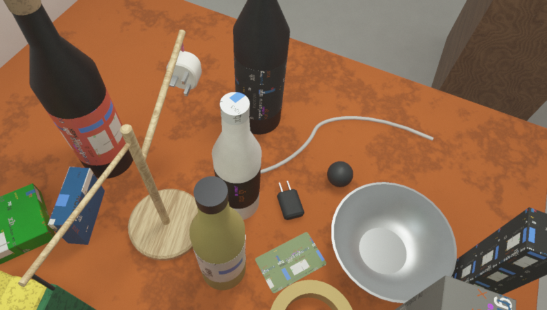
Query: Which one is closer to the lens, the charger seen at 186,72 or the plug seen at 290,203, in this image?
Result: charger
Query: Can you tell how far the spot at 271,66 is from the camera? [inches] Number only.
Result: 21.4
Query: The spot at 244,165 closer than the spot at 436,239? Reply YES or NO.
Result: YES.
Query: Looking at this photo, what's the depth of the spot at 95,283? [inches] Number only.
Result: 21.1
